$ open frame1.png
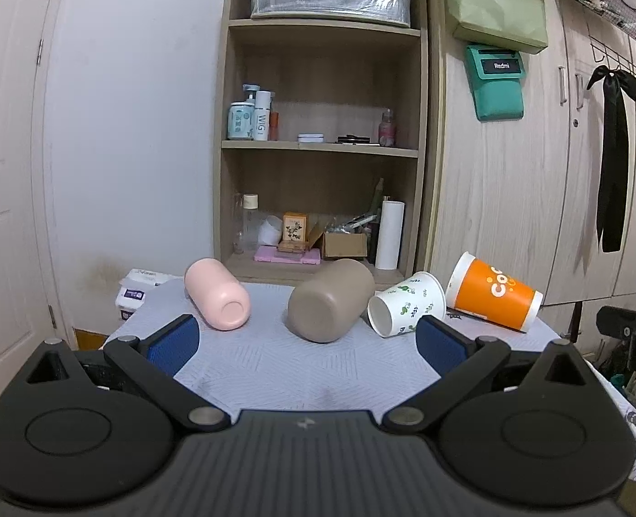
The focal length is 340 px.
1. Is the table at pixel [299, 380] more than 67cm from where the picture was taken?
nope
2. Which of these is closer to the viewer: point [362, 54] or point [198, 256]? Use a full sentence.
Of the two, point [362, 54] and point [198, 256], the one nearest the camera is point [362, 54].
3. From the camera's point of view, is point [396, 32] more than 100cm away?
nope
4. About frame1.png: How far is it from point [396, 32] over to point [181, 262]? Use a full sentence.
Taking depth into account, point [396, 32] and point [181, 262] are 103.3cm apart.
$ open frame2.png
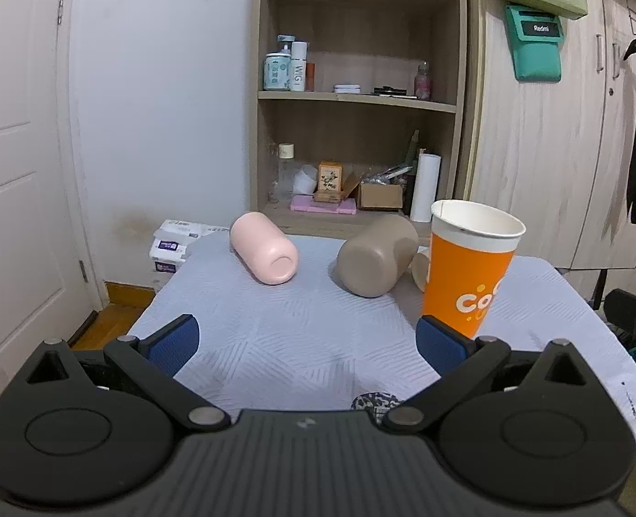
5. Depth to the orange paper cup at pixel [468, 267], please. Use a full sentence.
Relative to the camera, the orange paper cup at pixel [468, 267] sits at a depth of 26.3cm.
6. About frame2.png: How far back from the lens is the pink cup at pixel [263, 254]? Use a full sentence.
The camera depth at the pink cup at pixel [263, 254] is 38.3cm.
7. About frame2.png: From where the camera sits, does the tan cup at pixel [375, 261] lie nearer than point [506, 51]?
yep
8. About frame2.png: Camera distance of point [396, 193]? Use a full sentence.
The distance between the lens and point [396, 193] is 89.8cm.
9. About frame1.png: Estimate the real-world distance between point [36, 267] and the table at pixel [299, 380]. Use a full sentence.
The Euclidean distance from point [36, 267] to the table at pixel [299, 380] measures 132.5cm.
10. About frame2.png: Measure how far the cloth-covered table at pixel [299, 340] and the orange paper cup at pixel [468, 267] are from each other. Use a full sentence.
The 3D distance between the cloth-covered table at pixel [299, 340] and the orange paper cup at pixel [468, 267] comes to 17.0cm.
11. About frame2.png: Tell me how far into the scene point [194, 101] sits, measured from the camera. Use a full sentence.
The z-distance from the camera to point [194, 101] is 103.4cm.
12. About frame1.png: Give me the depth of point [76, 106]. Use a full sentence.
The z-distance from the camera to point [76, 106] is 97.7cm.
